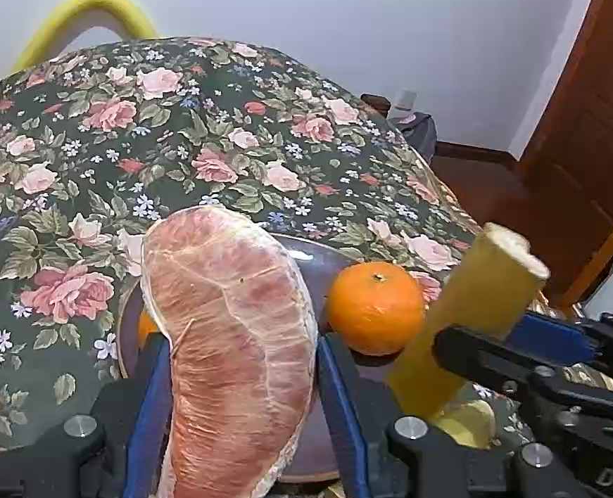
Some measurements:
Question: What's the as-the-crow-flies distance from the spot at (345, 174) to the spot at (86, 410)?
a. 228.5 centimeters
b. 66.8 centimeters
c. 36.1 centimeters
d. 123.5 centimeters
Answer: c

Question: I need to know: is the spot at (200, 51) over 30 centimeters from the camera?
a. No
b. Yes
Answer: b

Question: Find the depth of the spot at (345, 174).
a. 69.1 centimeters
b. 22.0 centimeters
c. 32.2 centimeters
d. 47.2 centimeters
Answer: d

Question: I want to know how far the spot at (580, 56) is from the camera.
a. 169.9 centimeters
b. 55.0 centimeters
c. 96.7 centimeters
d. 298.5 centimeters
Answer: a

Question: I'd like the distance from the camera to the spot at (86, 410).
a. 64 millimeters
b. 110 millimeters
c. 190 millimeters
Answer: c

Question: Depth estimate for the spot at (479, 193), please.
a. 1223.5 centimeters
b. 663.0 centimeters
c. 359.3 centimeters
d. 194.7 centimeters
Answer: d

